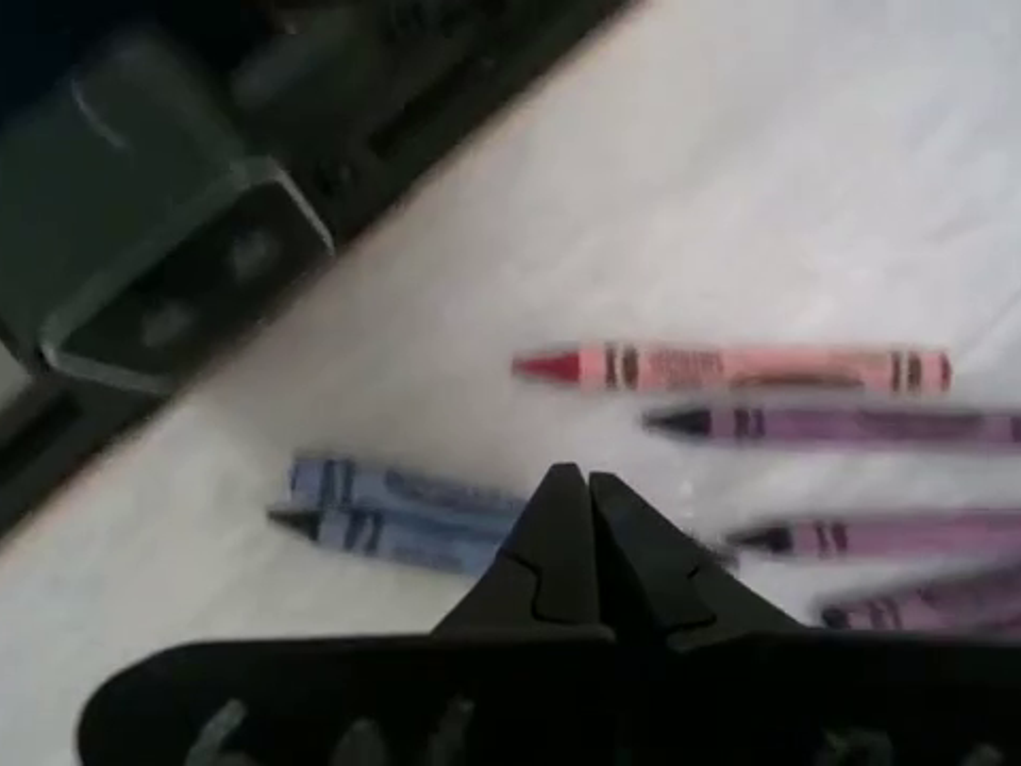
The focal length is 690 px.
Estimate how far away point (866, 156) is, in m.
0.16
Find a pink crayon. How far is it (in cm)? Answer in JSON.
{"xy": [983, 598], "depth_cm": 15.6}
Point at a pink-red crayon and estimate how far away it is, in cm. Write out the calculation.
Location: (613, 364)
Opposite edges: (513, 365), (949, 372)
Size in the image = √((949 - 513)² + (372 - 365)²) = 436 px
Real size ≈ 10.2 cm
Depth = focal length · real size / size in the image = 690 · 10.2 / 436 = 16.1 cm
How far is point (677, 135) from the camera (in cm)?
16.1
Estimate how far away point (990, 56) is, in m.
0.16
